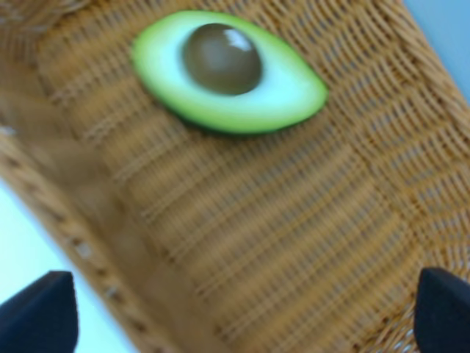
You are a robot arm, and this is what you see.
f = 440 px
the halved avocado at (228, 70) approach depth from the gripper tips ... 0.10 m
left-right and up-down from the gripper axis to the halved avocado at (228, 70) ... 0.01 m to the left; 0.04 m up
